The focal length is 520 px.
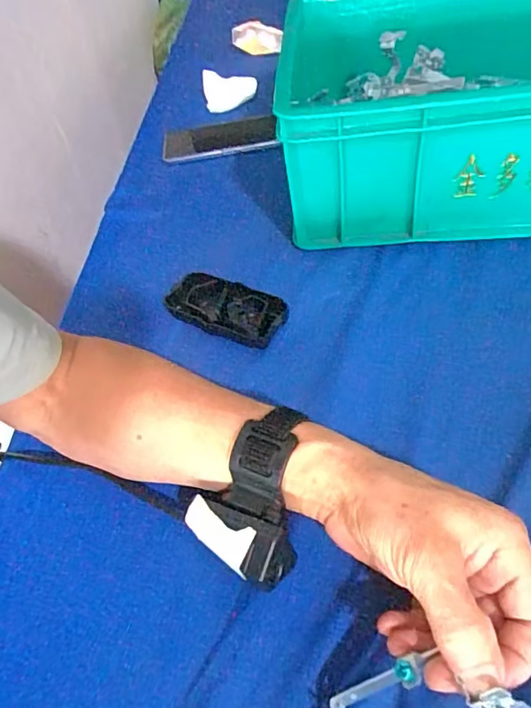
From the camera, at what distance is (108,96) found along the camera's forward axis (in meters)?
1.221

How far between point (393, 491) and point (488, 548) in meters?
0.050

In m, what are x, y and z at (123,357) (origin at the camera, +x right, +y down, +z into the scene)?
(-0.102, 0.003, 0.374)

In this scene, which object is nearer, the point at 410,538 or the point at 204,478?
the point at 410,538

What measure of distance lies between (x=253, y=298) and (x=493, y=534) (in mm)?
280

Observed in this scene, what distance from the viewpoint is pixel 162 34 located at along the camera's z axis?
1355 millimetres

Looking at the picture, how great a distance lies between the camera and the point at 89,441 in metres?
0.360

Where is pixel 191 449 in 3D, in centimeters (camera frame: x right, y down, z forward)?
(-4.8, 6.1, 33.6)

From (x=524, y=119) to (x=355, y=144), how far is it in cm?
13.2

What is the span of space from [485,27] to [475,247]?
1.000 feet

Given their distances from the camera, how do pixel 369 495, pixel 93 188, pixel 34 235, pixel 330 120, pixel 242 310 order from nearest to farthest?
pixel 369 495
pixel 330 120
pixel 242 310
pixel 34 235
pixel 93 188

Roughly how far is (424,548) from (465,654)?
44 millimetres

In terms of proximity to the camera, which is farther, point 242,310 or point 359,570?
point 242,310

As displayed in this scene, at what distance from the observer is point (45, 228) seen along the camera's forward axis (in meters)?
1.023

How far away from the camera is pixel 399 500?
26.4 cm

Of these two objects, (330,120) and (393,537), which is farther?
(330,120)

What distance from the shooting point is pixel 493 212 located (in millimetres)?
491

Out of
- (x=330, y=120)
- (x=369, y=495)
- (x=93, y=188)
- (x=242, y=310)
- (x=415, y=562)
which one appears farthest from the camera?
(x=93, y=188)

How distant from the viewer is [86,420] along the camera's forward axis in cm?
36.0

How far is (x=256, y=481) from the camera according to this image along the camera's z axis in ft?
1.027

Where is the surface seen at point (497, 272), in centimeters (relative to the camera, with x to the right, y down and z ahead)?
(21.4, -7.5, 48.2)

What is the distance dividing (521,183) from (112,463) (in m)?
0.417

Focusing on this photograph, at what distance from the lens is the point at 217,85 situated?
2.520 feet
